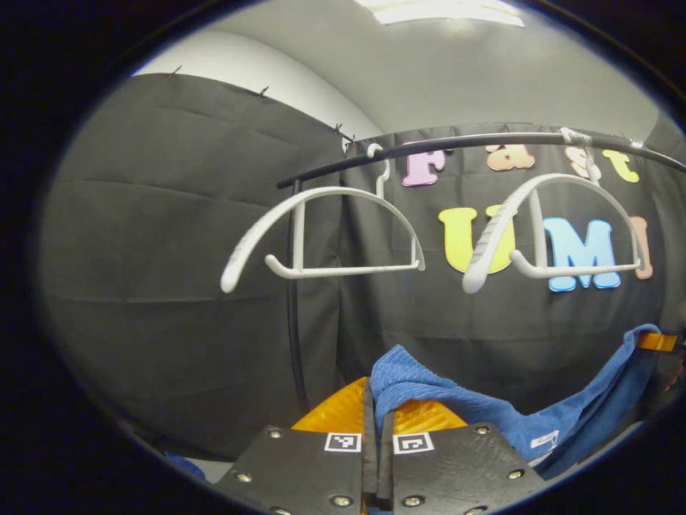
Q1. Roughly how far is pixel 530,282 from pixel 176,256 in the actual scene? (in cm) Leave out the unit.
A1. 114.6

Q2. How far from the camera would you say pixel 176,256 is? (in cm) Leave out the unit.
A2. 60.6

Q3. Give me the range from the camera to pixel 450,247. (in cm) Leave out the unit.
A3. 76.9

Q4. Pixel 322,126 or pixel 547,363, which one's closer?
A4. pixel 547,363

